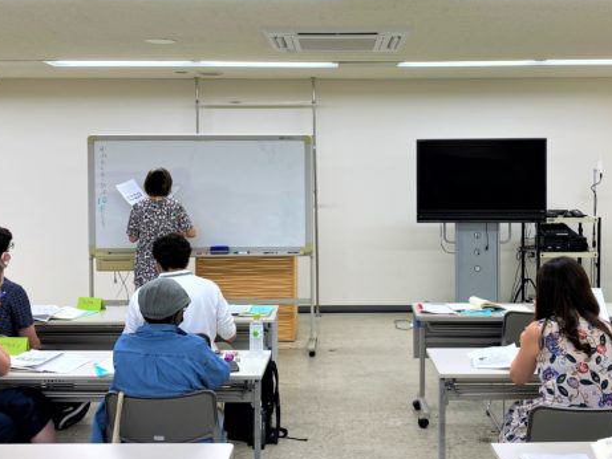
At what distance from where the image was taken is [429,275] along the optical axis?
6.86m

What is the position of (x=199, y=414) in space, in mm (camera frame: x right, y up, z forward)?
(-417, -730, 2549)

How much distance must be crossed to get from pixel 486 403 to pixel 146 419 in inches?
102

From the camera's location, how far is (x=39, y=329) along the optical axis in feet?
13.3

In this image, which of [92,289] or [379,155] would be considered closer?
[92,289]

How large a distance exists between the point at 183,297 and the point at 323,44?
2504mm

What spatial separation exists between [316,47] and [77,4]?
5.61ft

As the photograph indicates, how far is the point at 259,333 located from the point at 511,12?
92.5 inches

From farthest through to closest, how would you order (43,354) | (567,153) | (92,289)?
(567,153) > (92,289) > (43,354)

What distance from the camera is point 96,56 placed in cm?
522

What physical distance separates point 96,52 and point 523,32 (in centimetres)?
329

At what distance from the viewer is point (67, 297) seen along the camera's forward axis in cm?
699

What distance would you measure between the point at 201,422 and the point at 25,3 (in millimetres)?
2453

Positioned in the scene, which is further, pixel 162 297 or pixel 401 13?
pixel 401 13

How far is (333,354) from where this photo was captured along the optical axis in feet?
18.2

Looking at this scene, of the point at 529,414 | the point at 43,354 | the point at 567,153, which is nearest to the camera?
the point at 529,414

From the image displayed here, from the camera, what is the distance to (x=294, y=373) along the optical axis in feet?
16.7

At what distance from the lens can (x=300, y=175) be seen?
5.57 m

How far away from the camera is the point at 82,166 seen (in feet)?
22.7

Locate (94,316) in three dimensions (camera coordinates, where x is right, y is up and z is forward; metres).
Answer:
(-1.34, -0.55, 4.11)

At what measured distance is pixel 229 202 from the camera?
18.3 feet

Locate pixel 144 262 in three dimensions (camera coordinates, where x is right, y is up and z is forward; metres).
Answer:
(-1.25, -0.25, 4.94)

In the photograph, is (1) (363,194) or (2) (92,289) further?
(1) (363,194)
